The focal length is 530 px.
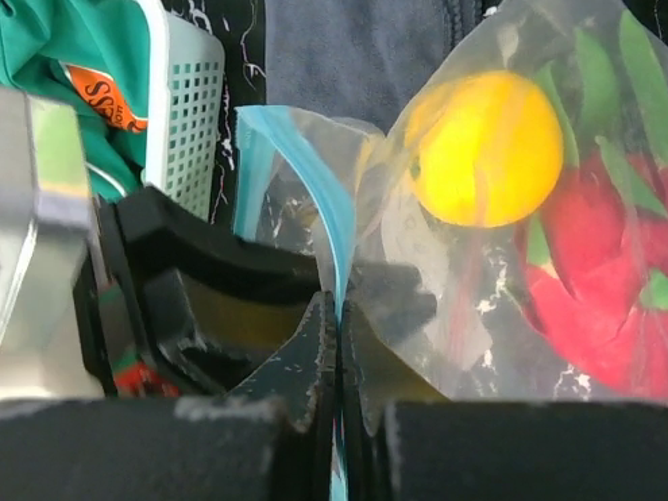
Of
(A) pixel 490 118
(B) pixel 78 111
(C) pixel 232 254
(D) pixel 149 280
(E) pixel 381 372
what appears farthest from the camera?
(B) pixel 78 111

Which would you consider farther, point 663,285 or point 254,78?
point 254,78

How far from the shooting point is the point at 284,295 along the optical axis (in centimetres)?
18.6

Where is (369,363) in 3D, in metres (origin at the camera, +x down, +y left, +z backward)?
(0.020, -0.006, -0.096)

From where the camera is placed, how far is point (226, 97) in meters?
0.436

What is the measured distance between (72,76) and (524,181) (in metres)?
0.339

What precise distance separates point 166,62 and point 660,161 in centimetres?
29.2

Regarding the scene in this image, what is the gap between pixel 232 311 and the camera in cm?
15.0

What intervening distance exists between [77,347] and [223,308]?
37 mm

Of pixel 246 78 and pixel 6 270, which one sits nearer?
pixel 6 270

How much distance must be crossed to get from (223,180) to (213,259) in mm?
313

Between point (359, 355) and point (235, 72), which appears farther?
point (235, 72)

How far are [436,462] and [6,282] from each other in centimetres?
10.1

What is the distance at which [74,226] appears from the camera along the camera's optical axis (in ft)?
0.345

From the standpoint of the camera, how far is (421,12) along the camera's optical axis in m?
0.314

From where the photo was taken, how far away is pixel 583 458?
0.105 feet

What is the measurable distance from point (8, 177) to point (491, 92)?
0.211 metres

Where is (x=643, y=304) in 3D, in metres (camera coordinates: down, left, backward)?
(0.028, -0.159, -0.267)

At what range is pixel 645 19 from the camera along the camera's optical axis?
0.907 feet

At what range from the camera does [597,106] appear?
0.281 m

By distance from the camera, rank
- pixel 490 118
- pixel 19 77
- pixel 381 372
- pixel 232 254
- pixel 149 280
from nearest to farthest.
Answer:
pixel 381 372
pixel 149 280
pixel 232 254
pixel 490 118
pixel 19 77

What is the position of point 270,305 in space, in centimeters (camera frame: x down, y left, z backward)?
(1.9, 2.2, -18.4)

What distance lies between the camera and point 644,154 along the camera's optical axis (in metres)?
0.280
